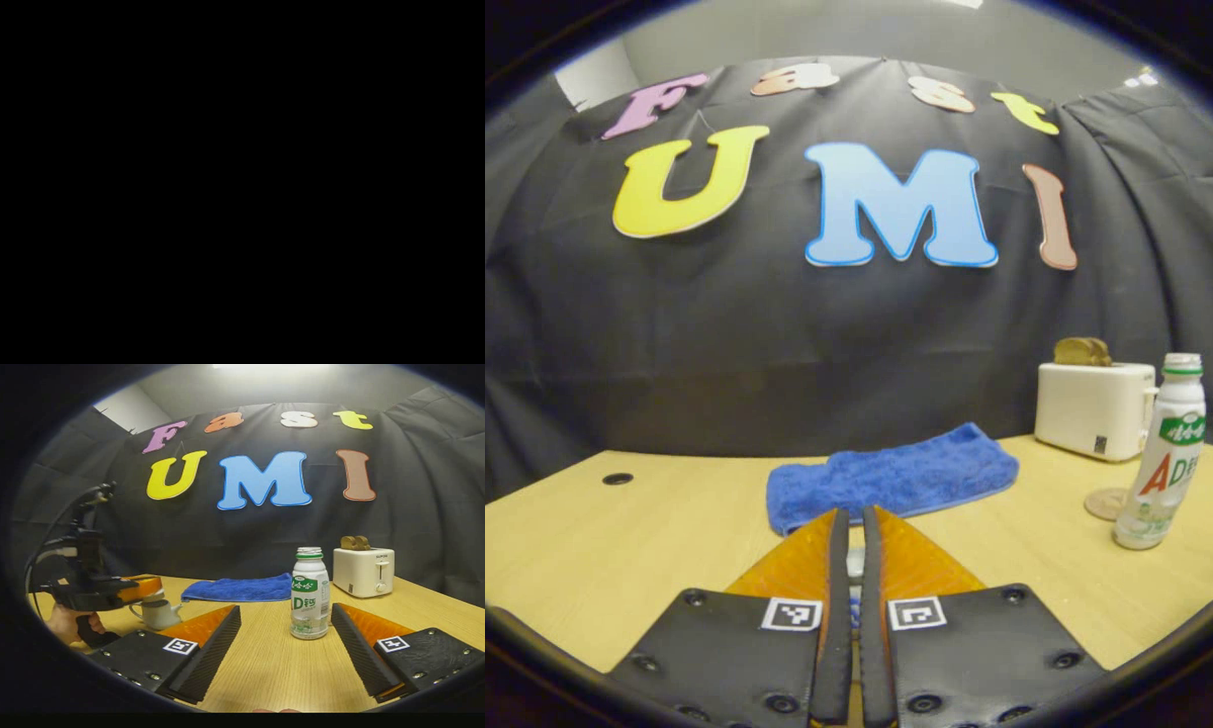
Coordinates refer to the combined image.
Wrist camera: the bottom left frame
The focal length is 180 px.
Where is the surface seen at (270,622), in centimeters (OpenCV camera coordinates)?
(4.7, 16.5, 29.9)

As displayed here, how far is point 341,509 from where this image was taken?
0.58m

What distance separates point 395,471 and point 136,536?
131.7cm

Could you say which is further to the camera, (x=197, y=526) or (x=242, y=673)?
(x=197, y=526)

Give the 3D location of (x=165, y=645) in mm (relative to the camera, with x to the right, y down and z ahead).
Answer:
(-45, 58, 69)

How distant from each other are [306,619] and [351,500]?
1.943 ft

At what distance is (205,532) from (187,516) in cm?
12.3

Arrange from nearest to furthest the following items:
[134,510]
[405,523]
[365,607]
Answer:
[365,607] < [405,523] < [134,510]

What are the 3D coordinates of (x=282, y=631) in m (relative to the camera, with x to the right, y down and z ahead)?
(0.062, 0.166, 0.258)

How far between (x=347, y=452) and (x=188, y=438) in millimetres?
832

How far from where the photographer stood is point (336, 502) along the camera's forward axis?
1.925 feet

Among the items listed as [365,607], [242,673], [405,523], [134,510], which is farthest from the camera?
[134,510]

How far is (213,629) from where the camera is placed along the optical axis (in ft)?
0.34

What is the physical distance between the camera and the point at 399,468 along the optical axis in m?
0.48

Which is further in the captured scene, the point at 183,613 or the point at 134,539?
the point at 134,539

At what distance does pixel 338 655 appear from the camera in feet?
0.52

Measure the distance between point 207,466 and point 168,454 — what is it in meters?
0.30

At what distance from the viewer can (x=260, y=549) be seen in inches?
25.58

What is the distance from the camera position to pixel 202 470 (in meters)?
0.70

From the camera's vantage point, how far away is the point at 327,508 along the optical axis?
1.954ft

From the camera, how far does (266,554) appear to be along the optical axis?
0.65 m

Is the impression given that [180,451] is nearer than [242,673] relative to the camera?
No

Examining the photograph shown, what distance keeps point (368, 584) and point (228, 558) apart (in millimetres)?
497
